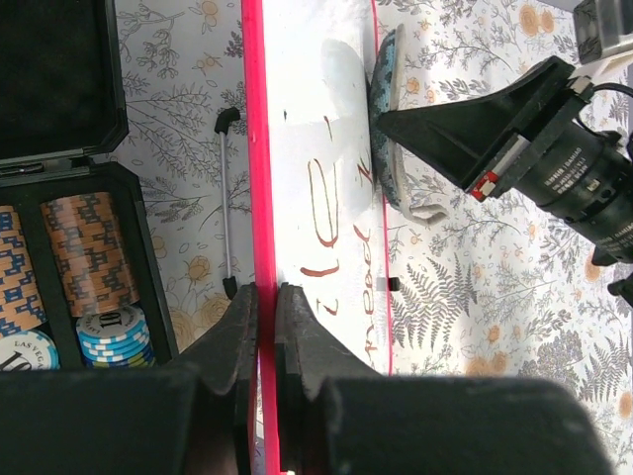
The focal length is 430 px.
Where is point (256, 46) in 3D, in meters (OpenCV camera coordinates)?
(-0.019, -0.059, 0.131)

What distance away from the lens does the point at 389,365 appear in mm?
403

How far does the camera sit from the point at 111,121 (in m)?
0.240

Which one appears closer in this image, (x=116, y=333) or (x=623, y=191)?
(x=116, y=333)

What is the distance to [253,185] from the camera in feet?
0.440

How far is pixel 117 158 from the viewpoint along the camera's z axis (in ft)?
0.974

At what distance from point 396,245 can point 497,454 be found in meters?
0.417

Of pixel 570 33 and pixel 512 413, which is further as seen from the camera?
pixel 570 33

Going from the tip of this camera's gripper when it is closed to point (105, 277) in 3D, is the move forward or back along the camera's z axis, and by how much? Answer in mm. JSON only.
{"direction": "forward", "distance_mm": 82}

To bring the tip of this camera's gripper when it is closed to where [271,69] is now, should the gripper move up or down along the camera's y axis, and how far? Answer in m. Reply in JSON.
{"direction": "up", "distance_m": 0.078}

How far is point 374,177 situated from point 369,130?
39 millimetres

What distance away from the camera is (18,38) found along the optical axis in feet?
0.672

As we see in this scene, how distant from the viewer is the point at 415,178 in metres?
0.458

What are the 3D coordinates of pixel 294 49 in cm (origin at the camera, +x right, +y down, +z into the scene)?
(-0.9, -7.6, 17.2)

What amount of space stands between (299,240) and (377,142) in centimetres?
19.8

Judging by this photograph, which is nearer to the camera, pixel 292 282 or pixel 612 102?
pixel 292 282

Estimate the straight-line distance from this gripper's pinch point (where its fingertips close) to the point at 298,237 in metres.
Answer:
0.026

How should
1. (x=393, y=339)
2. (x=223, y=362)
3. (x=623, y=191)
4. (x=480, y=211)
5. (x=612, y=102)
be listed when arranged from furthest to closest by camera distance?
1. (x=612, y=102)
2. (x=480, y=211)
3. (x=393, y=339)
4. (x=623, y=191)
5. (x=223, y=362)

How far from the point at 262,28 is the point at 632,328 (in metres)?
0.853

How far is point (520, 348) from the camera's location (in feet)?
1.822

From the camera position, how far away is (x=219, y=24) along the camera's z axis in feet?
1.117

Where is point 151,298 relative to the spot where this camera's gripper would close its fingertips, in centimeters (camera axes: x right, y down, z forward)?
(-8.9, 1.8, 11.2)

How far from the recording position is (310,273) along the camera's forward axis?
0.176 m

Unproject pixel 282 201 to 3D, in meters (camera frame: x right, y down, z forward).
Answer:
(-0.012, -0.013, 0.149)

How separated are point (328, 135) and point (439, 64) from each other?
317 mm

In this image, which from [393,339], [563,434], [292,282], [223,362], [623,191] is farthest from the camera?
[393,339]

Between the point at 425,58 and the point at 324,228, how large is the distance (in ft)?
1.122
